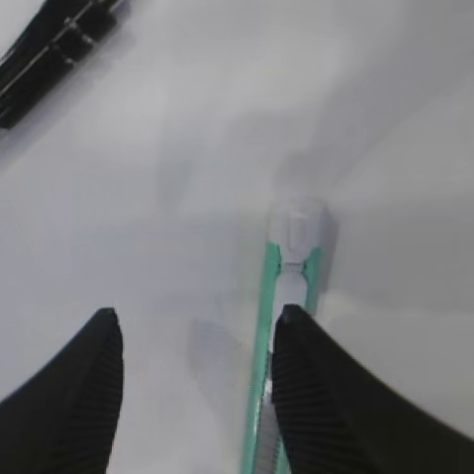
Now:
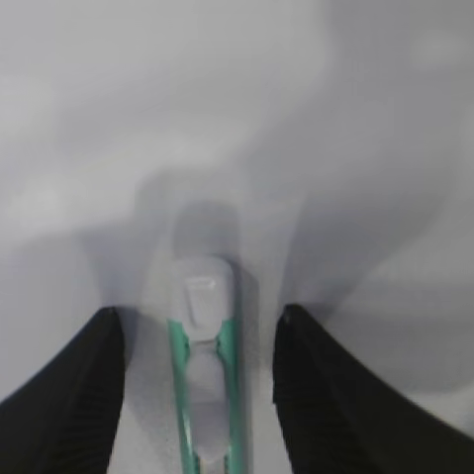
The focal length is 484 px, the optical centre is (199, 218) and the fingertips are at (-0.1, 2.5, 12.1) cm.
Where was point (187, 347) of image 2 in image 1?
[279, 266]
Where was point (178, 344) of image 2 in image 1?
[273, 263]
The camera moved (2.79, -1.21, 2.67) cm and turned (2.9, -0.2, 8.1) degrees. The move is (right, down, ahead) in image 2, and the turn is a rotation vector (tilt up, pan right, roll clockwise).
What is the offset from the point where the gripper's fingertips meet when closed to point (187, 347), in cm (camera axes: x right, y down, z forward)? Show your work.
Same point in image 1: (279, 266)
Lens distortion: small
Without the rotation = (279, 266) rotated by (-2.9, 0.2, -8.1) degrees = (289, 279)
Parallax in x = 289 − 187 = 102 px
Pixels from centre = 289 − 199 = 90 px
Depth = (focal length × move right − pixels from centre × move ahead) / parallax = (484 × 2.79 − 90 × 2.67) / 102 = (1350.36 − 240.3) / 102 = 1110.06 / 102 = 10.9 cm
Right of the camera = (x − centre x) × depth / focal length = (187 − 199) × 10.9 / 484 = -0.3 cm
Down from the camera = (y − centre y) × depth / focal length = (347 − 218) × 10.9 / 484 = 2.9 cm
From the fingertips = (right, down, depth) − fingertips = (-0.3, 2.9, 10.9) − (-0.1, 2.5, 12.1) = (-0.2, 0.4, -1.2) cm
Would closing now pinch that exact spot? yes
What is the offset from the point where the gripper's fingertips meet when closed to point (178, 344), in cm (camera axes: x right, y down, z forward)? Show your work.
Same point in image 1: (273, 263)
Lens distortion: small
Without the rotation = (273, 263) rotated by (-2.9, 0.2, -8.1) degrees = (283, 277)
Parallax in x = 283 − 178 = 105 px
Pixels from centre = 283 − 199 = 84 px
Depth = (focal length × move right − pixels from centre × move ahead) / parallax = (484 × 2.79 − 84 × 2.67) / 105 = (1350.36 − 224.28) / 105 = 1126.08 / 105 = 10.7 cm
Right of the camera = (x − centre x) × depth / focal length = (178 − 199) × 10.7 / 484 = -0.5 cm
Down from the camera = (y − centre y) × depth / focal length = (344 − 218) × 10.7 / 484 = 2.8 cm
From the fingertips = (right, down, depth) − fingertips = (-0.5, 2.8, 10.7) − (-0.1, 2.5, 12.1) = (-0.4, 0.3, -1.4) cm
Would closing now pinch that exact spot? yes
